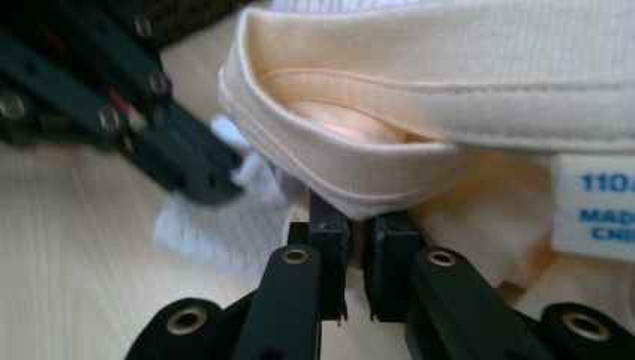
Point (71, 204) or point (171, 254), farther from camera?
point (71, 204)
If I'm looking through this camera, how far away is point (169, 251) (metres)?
around 0.161 m
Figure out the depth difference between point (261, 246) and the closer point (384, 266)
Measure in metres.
around 0.077 m
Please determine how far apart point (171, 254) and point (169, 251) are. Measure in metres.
around 0.002 m
